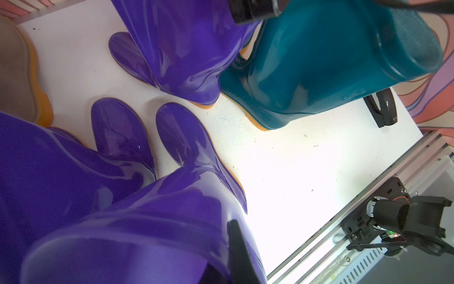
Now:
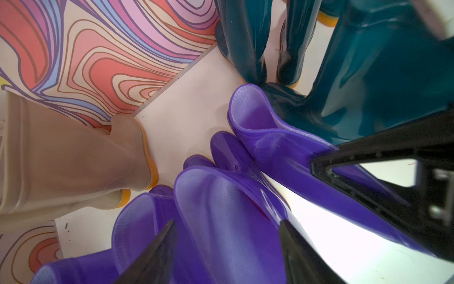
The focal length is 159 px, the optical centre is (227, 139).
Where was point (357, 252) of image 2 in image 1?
[261, 210]
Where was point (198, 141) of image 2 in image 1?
[120, 83]
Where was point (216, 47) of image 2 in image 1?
out of view
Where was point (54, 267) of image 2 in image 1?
out of view
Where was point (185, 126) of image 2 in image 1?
[103, 61]
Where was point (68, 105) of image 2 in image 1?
out of view
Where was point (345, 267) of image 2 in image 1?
[250, 222]
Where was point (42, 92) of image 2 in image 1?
out of view
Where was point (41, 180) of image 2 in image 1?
out of view
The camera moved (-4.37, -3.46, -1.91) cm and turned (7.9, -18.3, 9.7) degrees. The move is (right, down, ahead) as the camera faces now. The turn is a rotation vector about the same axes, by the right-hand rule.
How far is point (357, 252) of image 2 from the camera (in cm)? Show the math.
In image 1: (261, 210)
Lens distortion: small, but non-square pixels can throw off triangulation
Depth ≈ 30.6 cm
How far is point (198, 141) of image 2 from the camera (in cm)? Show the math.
In image 1: (120, 83)
Lens distortion: small
Corrected for the turn = (120, 83) rotated by (-7.9, 18.3, -9.7) degrees = (180, 124)
Shift in x = 180 - 198 = -18 px
Pixels from centre = 180 - 227 = -47 px
Depth = (focal length · move right - pixels from centre · move ahead) / shift = (159 · (-4.37) - (-47) · (-1.91)) / (-18) = (-694.83 - 89.77) / (-18) = -784.6 / (-18) = 43.6 cm
